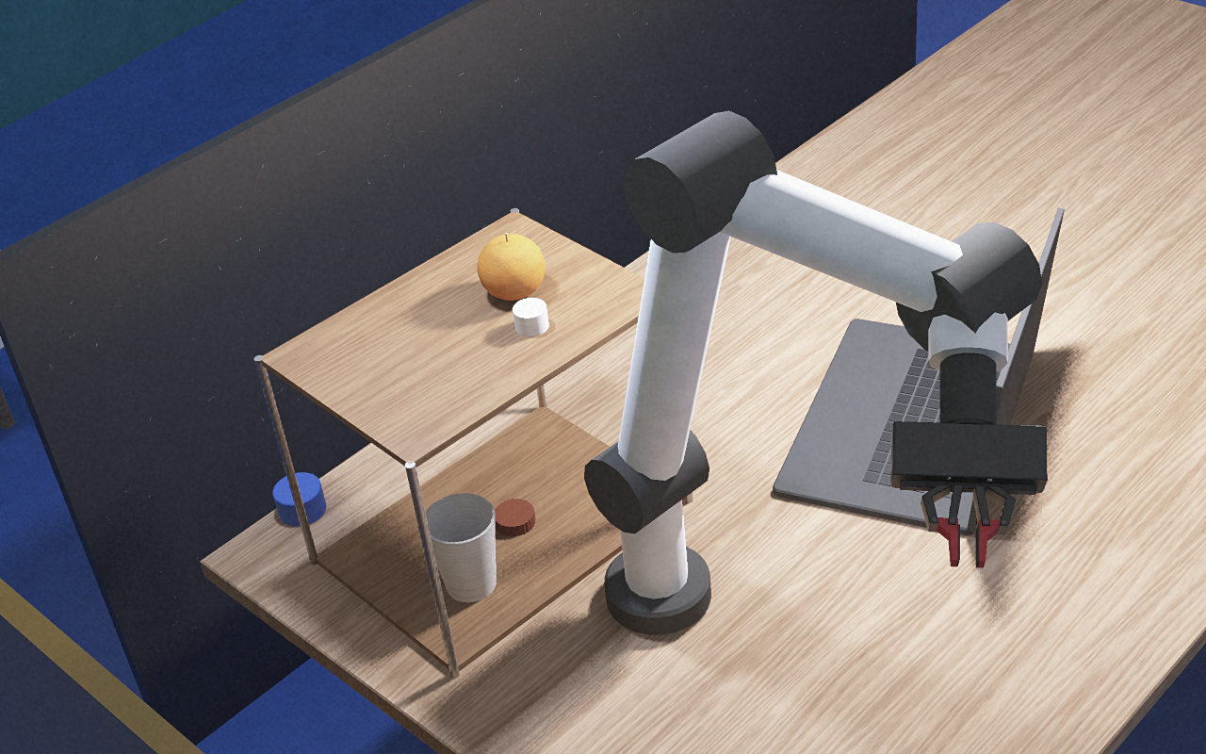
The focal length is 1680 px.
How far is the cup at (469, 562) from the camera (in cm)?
186.3
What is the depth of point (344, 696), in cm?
261.2
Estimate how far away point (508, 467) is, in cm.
205.9
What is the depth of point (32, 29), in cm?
413.7
